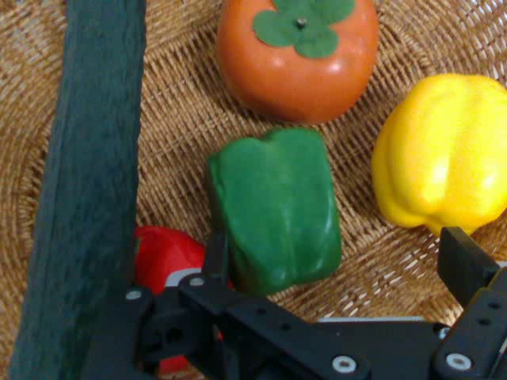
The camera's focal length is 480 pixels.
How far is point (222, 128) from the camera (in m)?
0.299
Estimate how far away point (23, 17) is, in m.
0.259
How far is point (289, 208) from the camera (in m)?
0.232
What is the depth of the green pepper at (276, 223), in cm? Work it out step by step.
Actual span ~ 7.6 cm
Edge pixels: (260, 138), (289, 288)
Span in pixels = sqrt((289 - 260)**2 + (288 - 138)**2) = 153 px
Distance from the camera = focal length * actual span / span in pixels = 480 * 7.6 / 153 = 23.8 cm
